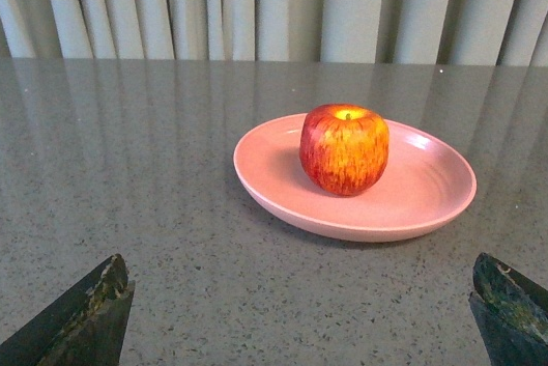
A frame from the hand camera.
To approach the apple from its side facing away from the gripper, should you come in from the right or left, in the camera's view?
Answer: right
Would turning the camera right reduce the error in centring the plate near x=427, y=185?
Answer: yes
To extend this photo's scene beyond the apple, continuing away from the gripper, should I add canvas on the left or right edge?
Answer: right
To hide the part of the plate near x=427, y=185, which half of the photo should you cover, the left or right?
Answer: right
